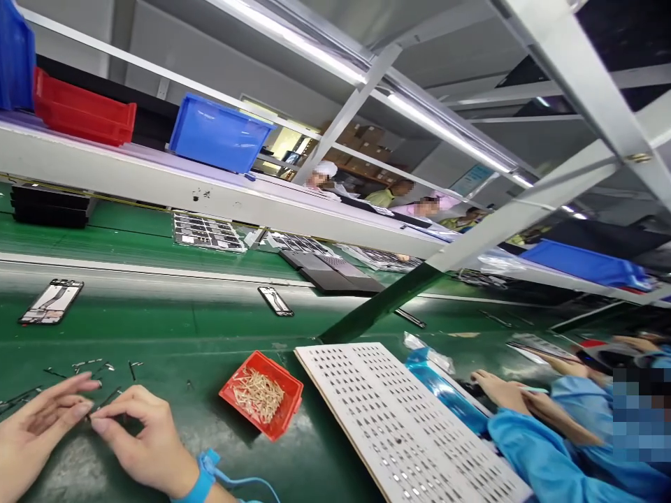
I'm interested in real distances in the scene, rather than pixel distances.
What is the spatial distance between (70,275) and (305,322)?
2.513 feet

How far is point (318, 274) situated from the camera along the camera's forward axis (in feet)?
4.032

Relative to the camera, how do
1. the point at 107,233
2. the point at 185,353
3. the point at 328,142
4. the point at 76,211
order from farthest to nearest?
1. the point at 328,142
2. the point at 107,233
3. the point at 76,211
4. the point at 185,353

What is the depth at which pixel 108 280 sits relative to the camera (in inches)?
16.45

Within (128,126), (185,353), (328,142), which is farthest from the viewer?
(328,142)

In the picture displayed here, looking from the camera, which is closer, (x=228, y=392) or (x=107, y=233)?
(x=228, y=392)

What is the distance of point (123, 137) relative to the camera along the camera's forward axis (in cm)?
19.7

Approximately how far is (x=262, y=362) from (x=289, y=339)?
0.192 m

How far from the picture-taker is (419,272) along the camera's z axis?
656mm

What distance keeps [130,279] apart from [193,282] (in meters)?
0.207

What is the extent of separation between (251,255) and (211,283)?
42.4 centimetres

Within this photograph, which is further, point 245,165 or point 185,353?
point 245,165

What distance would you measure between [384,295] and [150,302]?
0.606 meters

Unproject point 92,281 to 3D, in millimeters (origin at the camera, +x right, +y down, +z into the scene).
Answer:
(-620, 115, 383)

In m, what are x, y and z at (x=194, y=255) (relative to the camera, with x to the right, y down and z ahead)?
(-0.515, 0.023, 0.750)

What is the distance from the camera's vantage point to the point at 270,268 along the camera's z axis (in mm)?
1061

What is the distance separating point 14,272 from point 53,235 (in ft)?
0.886

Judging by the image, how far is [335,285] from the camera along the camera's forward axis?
3.986ft

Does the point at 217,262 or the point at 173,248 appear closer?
the point at 173,248

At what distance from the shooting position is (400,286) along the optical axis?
66.2 cm

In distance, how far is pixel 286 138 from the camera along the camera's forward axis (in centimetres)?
292.3

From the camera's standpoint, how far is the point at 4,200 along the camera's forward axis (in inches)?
13.92

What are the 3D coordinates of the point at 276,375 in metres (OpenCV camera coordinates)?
(-0.116, 0.372, 0.496)
